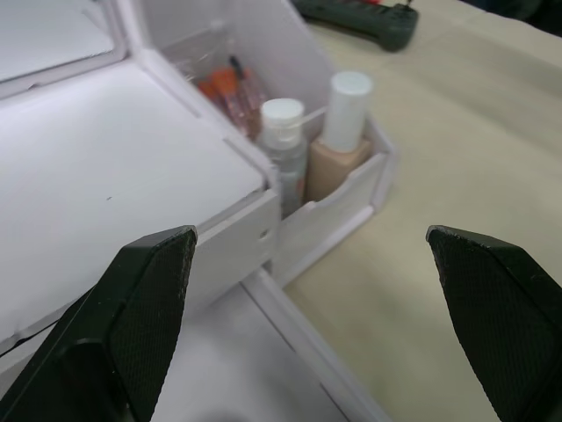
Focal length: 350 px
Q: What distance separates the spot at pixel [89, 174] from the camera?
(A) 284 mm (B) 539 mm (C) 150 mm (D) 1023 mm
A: (C)
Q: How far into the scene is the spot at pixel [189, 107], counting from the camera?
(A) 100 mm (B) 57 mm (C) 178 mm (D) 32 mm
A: (C)
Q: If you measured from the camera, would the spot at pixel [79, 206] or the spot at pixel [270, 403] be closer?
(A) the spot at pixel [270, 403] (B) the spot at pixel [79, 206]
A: (B)
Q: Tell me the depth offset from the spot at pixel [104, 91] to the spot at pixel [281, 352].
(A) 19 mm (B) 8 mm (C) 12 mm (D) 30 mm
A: (D)
